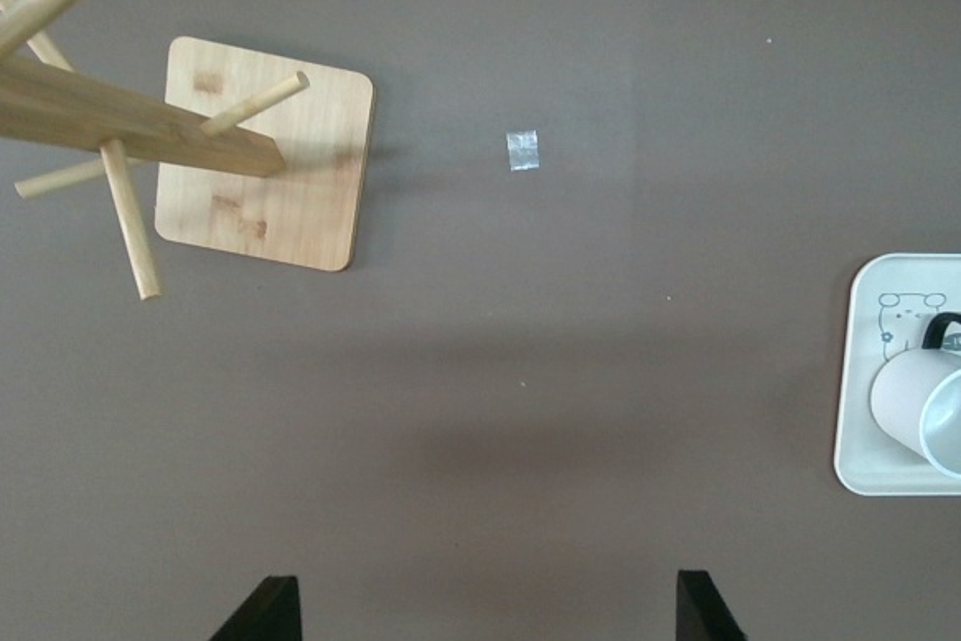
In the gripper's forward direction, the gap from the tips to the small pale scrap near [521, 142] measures 15 in.
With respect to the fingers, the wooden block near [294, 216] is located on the left.
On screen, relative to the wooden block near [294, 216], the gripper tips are lower.
